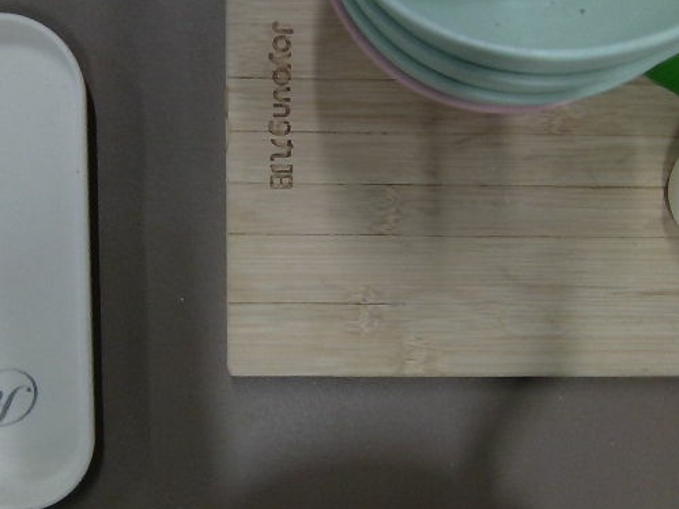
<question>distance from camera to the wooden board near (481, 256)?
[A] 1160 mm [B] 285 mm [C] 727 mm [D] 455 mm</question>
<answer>[B] 285 mm</answer>
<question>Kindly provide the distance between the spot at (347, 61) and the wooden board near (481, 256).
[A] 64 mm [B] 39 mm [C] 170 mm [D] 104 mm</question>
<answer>[D] 104 mm</answer>
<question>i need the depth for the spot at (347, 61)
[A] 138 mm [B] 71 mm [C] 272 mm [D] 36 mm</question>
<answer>[C] 272 mm</answer>
